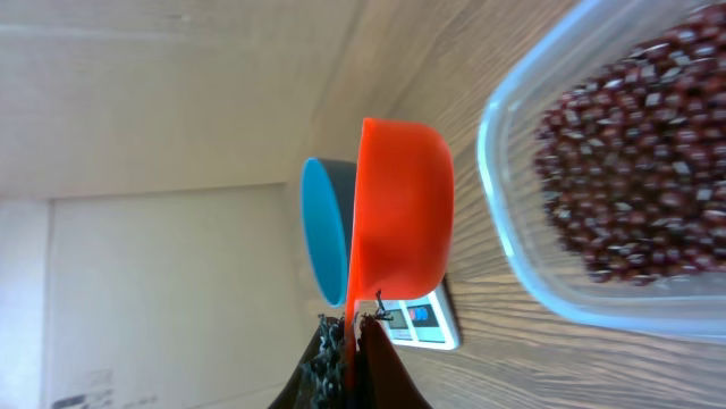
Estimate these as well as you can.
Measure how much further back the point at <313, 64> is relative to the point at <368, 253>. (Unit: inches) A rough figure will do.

20 inches

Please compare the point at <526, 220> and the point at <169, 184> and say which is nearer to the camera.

The point at <526, 220>

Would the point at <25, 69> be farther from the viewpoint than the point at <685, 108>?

Yes

